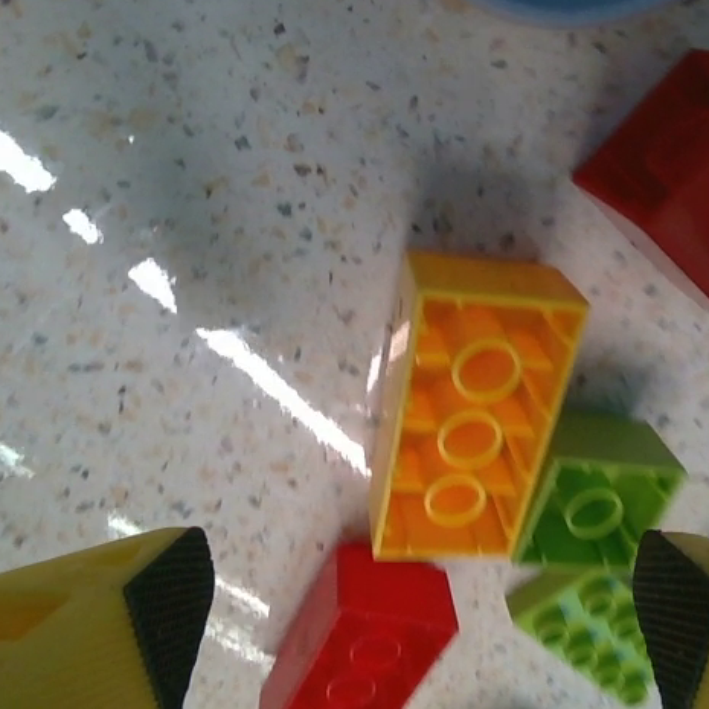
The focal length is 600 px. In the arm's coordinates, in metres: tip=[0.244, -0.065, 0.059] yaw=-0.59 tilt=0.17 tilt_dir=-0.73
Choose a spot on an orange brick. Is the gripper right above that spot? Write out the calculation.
Orange brick: at (476, 429)
Going straight down, the gripper lands at: (397, 439)
Offset right in the image ~ 0.016 m
Offset up in the image ~ 0.002 m
Image right, in the arm's axes = (cos(yaw), sin(yaw)) = (cos(-0.59), sin(-0.59)) = (0.831, -0.556)
Image up, in the arm's axes = (-sin(yaw), cos(yaw)) = (0.556, 0.831)
Move = offset right * image right + offset up * image up = 0.016 * (0.831, -0.556) + 0.002 * (0.556, 0.831) = (0.014, -0.007) m
Target = tip + move = (0.244, -0.065) + (0.014, -0.007) = (0.258, -0.072) m
Length of the move = sqrt(0.014**2 + (-0.007)**2) = 0.016 m
Lined up (within 0.02 m)? 0.016 < 0.02, so yes
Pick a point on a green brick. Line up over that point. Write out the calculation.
Green brick: at (598, 499)
Going straight down, the gripper lands at: (397, 439)
Offset right in the image ~ 0.045 m
Offset up in the image ~ -0.020 m
Image right, in the arm's axes = (cos(yaw), sin(yaw)) = (cos(-0.59), sin(-0.59)) = (0.831, -0.556)
Image up, in the arm's axes = (-sin(yaw), cos(yaw)) = (0.556, 0.831)
Move = offset right * image right + offset up * image up = 0.045 * (0.831, -0.556) + (-0.020) * (0.556, 0.831) = (0.026, -0.042) m
Target = tip + move = (0.244, -0.065) + (0.026, -0.042) = (0.270, -0.107) m
Length of the move = sqrt(0.026**2 + (-0.042)**2) = 0.049 m
Lined up to begin with (within 0.02 m)? 0.049 >= 0.02, so no
